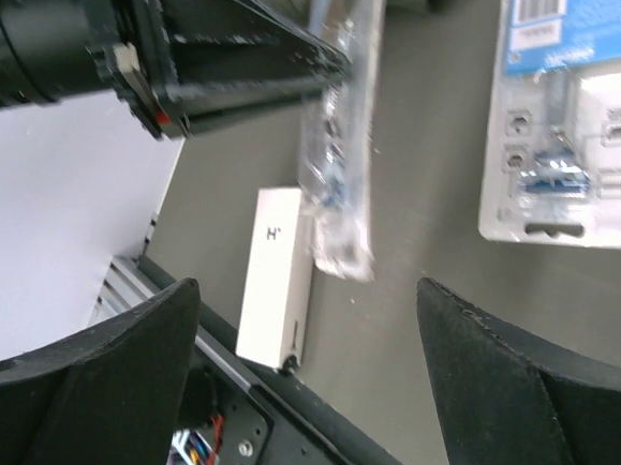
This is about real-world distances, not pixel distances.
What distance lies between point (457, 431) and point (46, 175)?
62.1cm

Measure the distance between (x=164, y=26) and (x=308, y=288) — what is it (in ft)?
0.916

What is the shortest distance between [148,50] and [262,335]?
0.927ft

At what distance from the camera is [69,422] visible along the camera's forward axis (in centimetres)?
7.1

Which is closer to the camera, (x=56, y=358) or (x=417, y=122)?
(x=56, y=358)

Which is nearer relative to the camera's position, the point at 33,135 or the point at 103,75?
the point at 103,75

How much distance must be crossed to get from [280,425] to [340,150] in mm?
309

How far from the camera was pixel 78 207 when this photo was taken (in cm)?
61.3

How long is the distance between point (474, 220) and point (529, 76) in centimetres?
10.9

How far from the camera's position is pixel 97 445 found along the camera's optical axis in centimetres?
8.1

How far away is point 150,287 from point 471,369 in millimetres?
564

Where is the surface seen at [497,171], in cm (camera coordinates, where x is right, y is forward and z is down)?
(13.9, 30.9, -4.5)

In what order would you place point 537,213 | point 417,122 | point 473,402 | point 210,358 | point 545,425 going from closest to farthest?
1. point 545,425
2. point 473,402
3. point 537,213
4. point 417,122
5. point 210,358

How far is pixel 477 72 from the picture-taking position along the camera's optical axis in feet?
1.095

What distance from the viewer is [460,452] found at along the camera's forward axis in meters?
0.107

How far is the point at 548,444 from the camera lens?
0.067 m

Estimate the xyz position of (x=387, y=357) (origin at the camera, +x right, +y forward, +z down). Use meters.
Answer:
(0.064, 0.345, 0.103)

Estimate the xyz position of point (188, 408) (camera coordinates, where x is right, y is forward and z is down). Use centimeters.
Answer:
(-12.1, 41.7, 17.5)

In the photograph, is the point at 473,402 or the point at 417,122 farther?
the point at 417,122

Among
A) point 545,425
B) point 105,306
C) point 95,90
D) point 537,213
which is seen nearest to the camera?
point 545,425

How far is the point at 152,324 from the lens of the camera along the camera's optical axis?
10.7 centimetres

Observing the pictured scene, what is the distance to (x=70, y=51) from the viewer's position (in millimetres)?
168

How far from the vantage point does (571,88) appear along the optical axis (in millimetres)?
281
